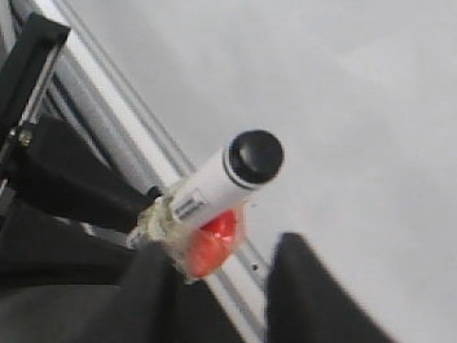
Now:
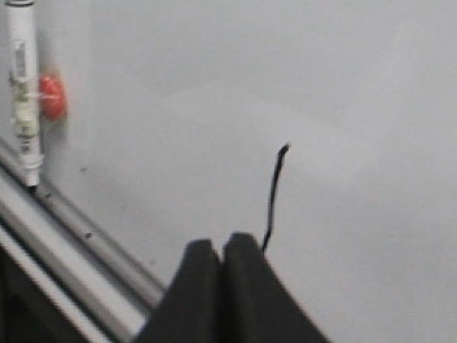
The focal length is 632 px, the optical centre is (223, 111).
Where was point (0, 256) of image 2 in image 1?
hidden
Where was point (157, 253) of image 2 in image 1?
hidden
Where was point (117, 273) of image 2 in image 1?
hidden
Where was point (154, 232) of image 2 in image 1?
hidden
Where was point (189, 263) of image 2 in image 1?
on the gripper
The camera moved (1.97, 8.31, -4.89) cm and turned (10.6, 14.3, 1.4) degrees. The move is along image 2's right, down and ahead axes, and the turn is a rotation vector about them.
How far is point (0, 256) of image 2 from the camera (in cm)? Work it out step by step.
Match in image 1: hidden, so can't triangulate
Depth by eye ≈ 57.4 cm
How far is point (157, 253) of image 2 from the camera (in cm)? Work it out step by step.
Match in image 1: hidden, so can't triangulate
Depth by eye ≈ 35.6 cm
